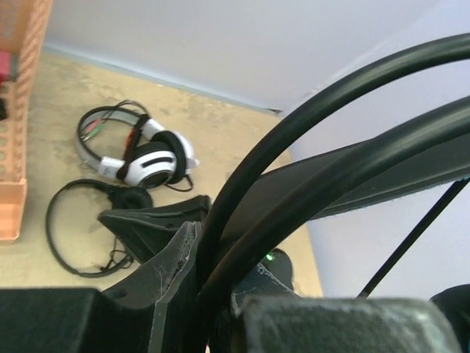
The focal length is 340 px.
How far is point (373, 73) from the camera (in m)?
0.08
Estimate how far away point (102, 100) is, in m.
0.66
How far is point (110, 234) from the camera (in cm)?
57.1
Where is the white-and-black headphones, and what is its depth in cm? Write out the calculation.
Pixel: (159, 163)
Opposite edges: (78, 124), (197, 165)
Span in pixels = √((197 - 78)² + (165 - 124)²) = 126 px
True span ≈ 22.1 cm
Distance from the camera = focal length · true span / span in pixels = 340 · 22.1 / 126 = 59.6 cm
